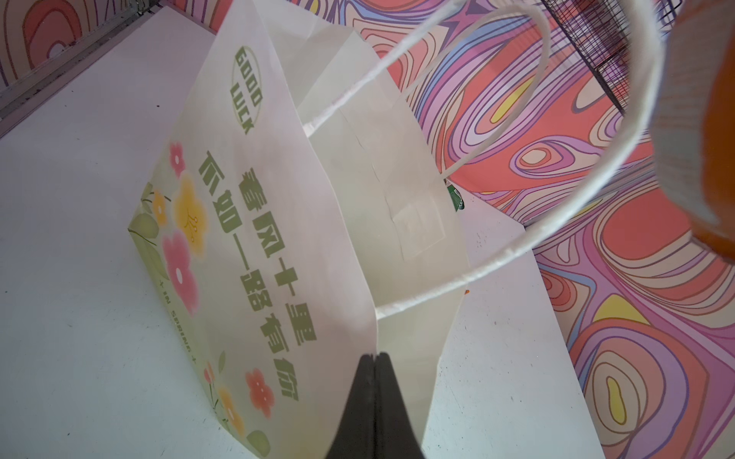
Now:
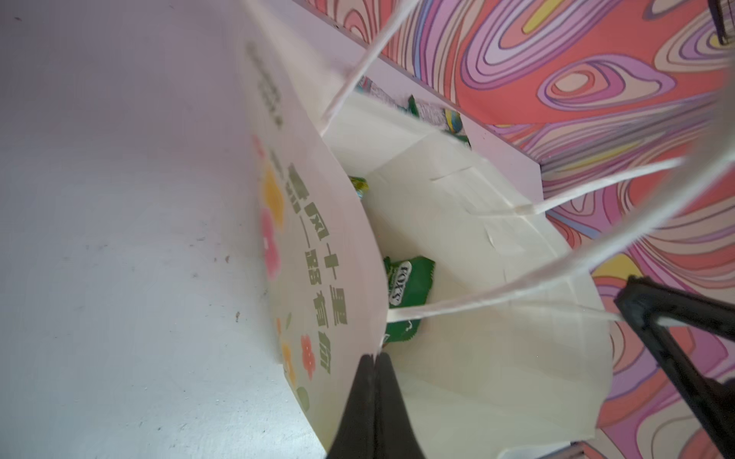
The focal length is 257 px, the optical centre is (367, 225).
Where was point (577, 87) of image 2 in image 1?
[539, 160]
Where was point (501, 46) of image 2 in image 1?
[476, 132]
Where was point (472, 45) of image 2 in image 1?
[455, 131]
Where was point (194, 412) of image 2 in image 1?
hidden
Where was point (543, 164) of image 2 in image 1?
[526, 225]
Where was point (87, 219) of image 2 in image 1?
hidden
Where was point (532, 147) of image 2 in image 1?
[514, 210]
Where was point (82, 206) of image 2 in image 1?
hidden
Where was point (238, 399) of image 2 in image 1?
hidden
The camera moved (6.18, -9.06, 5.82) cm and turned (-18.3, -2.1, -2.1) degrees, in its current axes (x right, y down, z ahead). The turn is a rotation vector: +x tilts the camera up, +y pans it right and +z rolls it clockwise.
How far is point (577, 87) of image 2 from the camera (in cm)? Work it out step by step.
In image 1: (539, 160)
Lens distortion: small, but non-square pixels can throw off triangulation
Depth by eye ≈ 59.6 cm
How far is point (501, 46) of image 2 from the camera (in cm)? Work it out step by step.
In image 1: (476, 132)
Lens distortion: small, but non-square pixels can throw off triangulation
Depth by eye ≈ 52.1 cm
